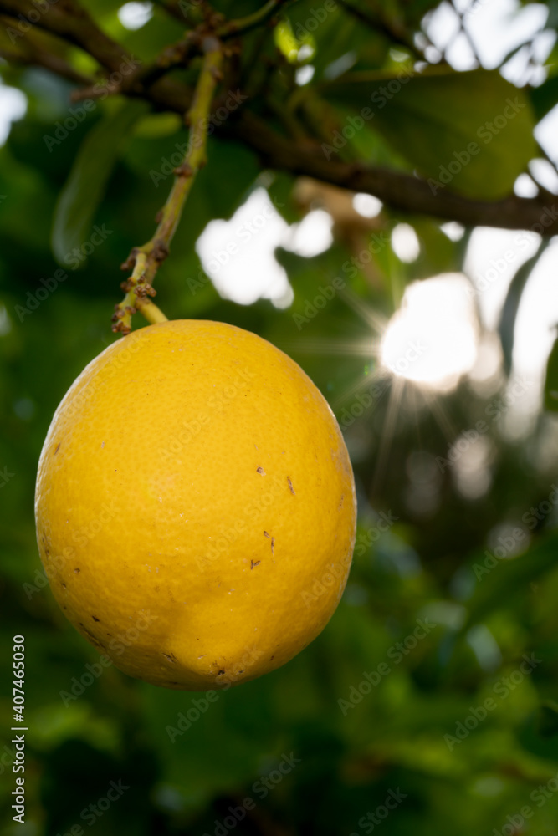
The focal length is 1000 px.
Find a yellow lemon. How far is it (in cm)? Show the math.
Location: (196, 506)
Edges: (178, 320), (211, 686)
Apparent size = √((211 − 178)² + (686 − 320)²) = 367 px
True size ≈ 7.7 cm
Distance from the camera = focal length × true size ÷ apparent size = 1000 × 7.7 ÷ 367 = 21.0 cm
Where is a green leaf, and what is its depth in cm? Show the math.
Location: (446, 124)
Edges: (322, 86), (534, 155)
Apparent size = √((534 − 322)² + (155 − 86)²) = 223 px
True size ≈ 6.9 cm
Distance from the camera = focal length × true size ÷ apparent size = 1000 × 6.9 ÷ 223 = 30.9 cm
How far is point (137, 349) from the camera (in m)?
0.220
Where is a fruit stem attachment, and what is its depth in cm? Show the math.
Location: (175, 201)
Edges: (125, 333), (220, 43)
Apparent size = √((220 − 125)² + (333 − 43)²) = 305 px
True size ≈ 6.8 cm
Distance from the camera = focal length × true size ÷ apparent size = 1000 × 6.8 ÷ 305 = 22.3 cm
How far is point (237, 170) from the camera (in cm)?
35.7
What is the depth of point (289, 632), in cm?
21.5
